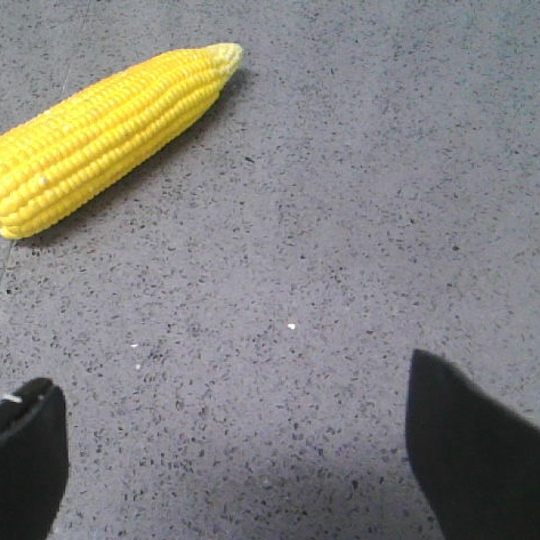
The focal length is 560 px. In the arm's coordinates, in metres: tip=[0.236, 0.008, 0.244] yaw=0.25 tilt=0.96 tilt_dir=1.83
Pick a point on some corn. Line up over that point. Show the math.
Corn: at (41, 170)
Where the gripper would land: (247, 530)
Gap right in the image ≈ -0.095 m
Gap up in the image ≈ 0.151 m
Image right, in the arm's axes = (cos(yaw), sin(yaw)) = (cos(0.25), sin(0.25)) = (0.969, 0.247)
Image up, in the arm's axes = (-sin(yaw), cos(yaw)) = (-0.247, 0.969)
Move = gap right × image right + gap up × image up = -0.095 × (0.969, 0.247) + 0.151 × (-0.247, 0.969) = (-0.129, 0.123) m
Goal = tip + move = (0.236, 0.008) + (-0.129, 0.123) = (0.107, 0.131) m
Length of the move = √((-0.129)² + 0.123²) = 0.178 m
Lined up before the move (within 0.02 m)? 0.178 ≥ 0.02, so no
